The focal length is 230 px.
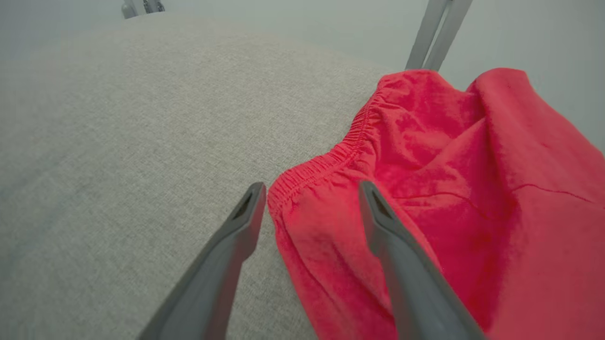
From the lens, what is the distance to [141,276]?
13.3cm

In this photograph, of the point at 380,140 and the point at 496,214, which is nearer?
the point at 496,214

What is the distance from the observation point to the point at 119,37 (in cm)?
34.7

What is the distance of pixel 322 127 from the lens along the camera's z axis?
0.211 metres

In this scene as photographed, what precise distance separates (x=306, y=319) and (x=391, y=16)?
2.065ft

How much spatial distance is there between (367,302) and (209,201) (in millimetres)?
116

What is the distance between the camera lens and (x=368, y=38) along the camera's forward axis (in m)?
0.586

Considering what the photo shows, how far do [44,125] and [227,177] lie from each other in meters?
0.202

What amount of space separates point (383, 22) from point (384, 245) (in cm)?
62.3

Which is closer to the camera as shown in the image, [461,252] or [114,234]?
[461,252]

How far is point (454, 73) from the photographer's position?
1.726ft

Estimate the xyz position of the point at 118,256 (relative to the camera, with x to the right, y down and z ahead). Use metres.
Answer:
(-0.113, 0.055, 0.139)

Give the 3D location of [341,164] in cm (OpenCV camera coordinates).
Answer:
(2.8, -0.3, 16.4)

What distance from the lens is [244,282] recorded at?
0.428 feet

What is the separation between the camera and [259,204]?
0.096 metres

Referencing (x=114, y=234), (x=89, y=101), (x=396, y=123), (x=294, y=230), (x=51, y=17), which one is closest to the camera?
(x=294, y=230)

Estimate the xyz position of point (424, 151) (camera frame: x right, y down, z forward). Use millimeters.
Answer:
(90, -12, 168)

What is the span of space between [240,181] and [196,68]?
0.181 metres

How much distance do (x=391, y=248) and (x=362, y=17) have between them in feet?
2.109

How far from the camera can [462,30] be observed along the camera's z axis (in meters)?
0.469

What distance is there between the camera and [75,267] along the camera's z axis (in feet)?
0.446

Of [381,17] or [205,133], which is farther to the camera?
[381,17]

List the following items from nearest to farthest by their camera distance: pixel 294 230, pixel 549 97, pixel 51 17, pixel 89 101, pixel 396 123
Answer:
1. pixel 294 230
2. pixel 396 123
3. pixel 89 101
4. pixel 549 97
5. pixel 51 17
